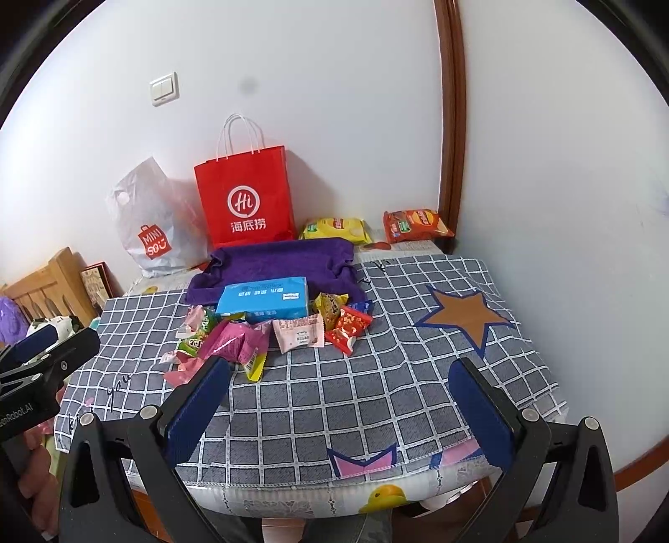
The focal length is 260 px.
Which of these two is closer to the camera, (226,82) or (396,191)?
(226,82)

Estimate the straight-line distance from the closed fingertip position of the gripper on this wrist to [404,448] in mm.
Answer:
208

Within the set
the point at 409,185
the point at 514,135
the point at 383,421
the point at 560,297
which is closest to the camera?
the point at 383,421

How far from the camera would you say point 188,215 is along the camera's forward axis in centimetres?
59.0

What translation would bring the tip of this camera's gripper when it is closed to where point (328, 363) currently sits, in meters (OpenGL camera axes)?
(-0.017, -0.079, -0.229)

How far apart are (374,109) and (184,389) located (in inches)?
28.70

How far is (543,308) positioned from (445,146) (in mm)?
524

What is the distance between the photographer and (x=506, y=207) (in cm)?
49.2

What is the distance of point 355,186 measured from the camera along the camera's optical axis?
70.6 centimetres

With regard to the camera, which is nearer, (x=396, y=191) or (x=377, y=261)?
(x=377, y=261)

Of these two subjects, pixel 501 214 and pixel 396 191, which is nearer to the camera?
pixel 501 214

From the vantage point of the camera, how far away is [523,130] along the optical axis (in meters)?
0.360

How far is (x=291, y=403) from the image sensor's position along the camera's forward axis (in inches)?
11.98

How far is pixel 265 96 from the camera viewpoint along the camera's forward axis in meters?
0.516

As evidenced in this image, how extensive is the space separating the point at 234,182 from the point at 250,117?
19.3 cm

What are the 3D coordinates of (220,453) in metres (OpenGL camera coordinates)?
(-0.145, -0.207, -0.238)

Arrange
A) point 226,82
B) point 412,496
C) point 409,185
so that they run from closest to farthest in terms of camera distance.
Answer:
point 412,496
point 226,82
point 409,185

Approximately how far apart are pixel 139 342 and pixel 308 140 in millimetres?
633

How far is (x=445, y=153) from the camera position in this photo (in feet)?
2.129

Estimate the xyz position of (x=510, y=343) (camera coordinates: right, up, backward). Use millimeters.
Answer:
(284, -99, -352)

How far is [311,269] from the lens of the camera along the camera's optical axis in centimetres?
58.1

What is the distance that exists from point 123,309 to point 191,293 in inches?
8.79

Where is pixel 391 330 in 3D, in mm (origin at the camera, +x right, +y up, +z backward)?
(83, -76, -408)

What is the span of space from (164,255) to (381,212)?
64.5 centimetres

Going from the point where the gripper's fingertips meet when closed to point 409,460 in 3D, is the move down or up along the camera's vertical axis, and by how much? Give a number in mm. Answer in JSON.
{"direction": "down", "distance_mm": 164}

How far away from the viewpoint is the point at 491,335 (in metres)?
0.370

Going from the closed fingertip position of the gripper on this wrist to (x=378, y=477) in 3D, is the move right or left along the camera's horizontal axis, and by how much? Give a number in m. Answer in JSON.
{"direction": "right", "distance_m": 0.041}
